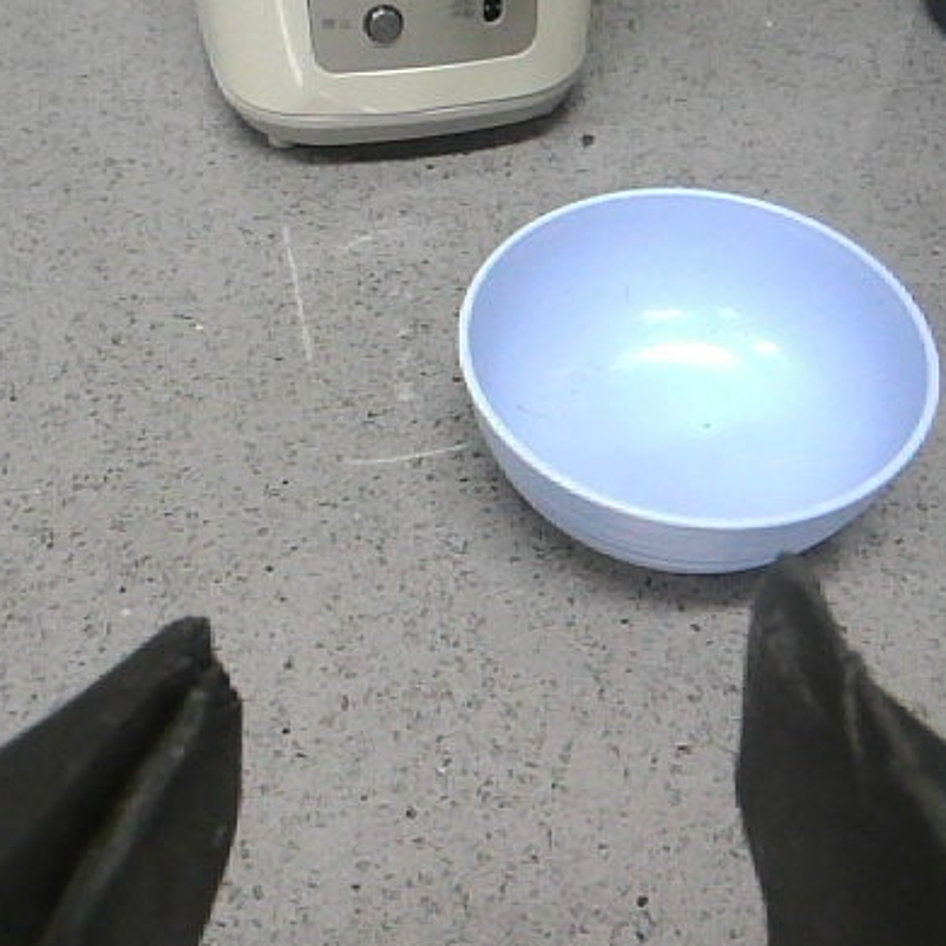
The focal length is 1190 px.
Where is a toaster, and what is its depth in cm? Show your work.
Pixel: (349, 27)
Edges: (202, 31), (586, 31)
Apparent span = 586 − 202 = 384 px
Actual span ≈ 14.4 cm
Distance = focal length × actual span ÷ apparent span = 1190 × 14.4 ÷ 384 = 44.6 cm
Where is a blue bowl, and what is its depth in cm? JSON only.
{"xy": [702, 376], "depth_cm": 38.7}
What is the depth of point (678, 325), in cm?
39.0
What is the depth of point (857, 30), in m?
0.543
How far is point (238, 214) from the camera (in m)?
0.449
